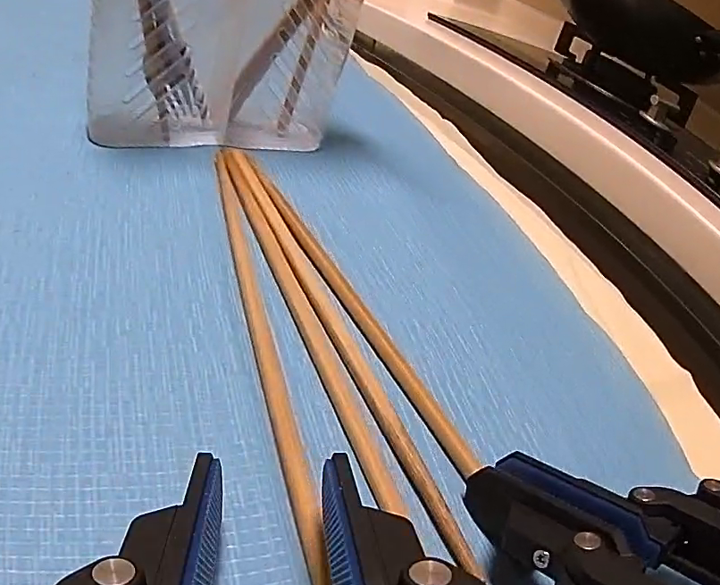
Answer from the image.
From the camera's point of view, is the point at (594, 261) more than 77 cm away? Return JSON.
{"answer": false}
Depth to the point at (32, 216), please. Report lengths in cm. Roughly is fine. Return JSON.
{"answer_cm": 20}
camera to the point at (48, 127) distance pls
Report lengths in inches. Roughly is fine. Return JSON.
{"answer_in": 11}
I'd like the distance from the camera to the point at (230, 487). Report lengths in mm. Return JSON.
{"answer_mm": 139}
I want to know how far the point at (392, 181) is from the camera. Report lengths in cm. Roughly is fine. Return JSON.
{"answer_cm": 32}
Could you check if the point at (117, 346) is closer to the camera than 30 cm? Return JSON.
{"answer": true}
